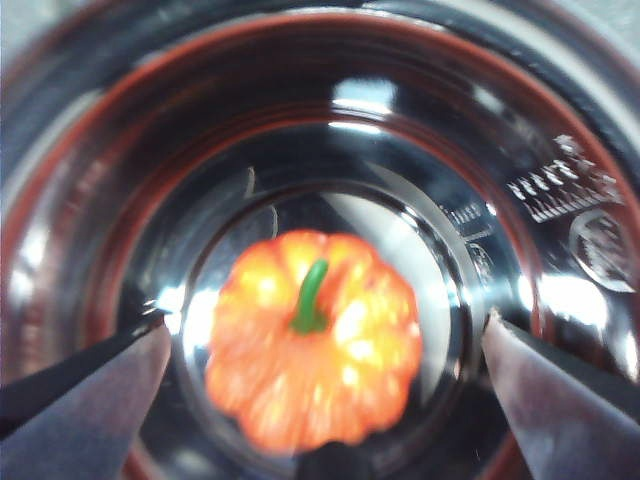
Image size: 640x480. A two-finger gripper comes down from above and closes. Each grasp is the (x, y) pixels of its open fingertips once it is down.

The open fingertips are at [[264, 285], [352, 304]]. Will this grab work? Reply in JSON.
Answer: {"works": true}

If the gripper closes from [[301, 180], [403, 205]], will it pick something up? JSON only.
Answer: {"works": false, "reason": "misses"}

